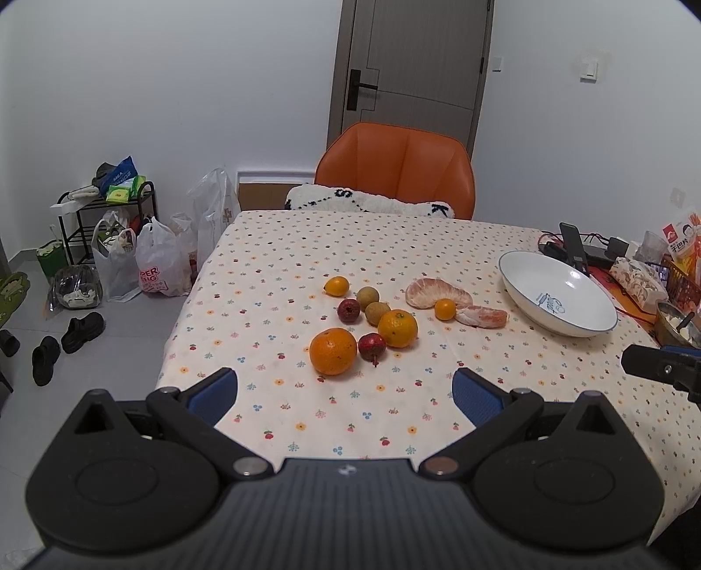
- Is the camera closer to the spot at (189,273) than to the spot at (228,362)? Reply YES or NO.
- NO.
- At what distance from the camera does the spot at (492,215) appear? Roughly is fine. Reply in plain English.
- 1.6 metres.
- Pick the nearer of the spot at (290,53) and the spot at (607,204). Reply in plain English.
- It's the spot at (607,204).
- How far does the camera sit from the spot at (125,285)? Roughly is fine. Reply in plain English.
- Roughly 1.4 metres.
- distance camera the spot at (494,95)
Roughly is fine. Reply in plain English.
- Its depth is about 1.4 metres.
- Taking depth into account, what's the distance between the spot at (228,362) and the spot at (290,53)? Roughly is fine. Reply in plain English.
- About 1.7 metres.
